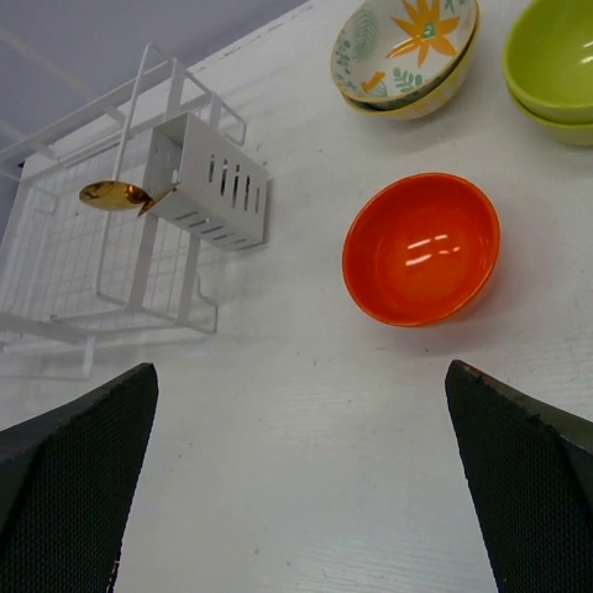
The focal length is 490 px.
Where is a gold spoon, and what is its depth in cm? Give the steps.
Position in the image: (111, 197)
Edges: (79, 196), (161, 199)
Size in pixels = sqrt((161 - 79)^2 + (199 - 196)^2) = 82 px
Physical size ≈ 5.6 cm
Distance from the camera = focal length * physical size / size in pixels = 490 * 5.6 / 82 = 33.5 cm
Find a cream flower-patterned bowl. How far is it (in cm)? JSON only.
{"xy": [397, 46], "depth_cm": 42.7}
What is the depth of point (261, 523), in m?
0.394
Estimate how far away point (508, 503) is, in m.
0.106
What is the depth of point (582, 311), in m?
0.310
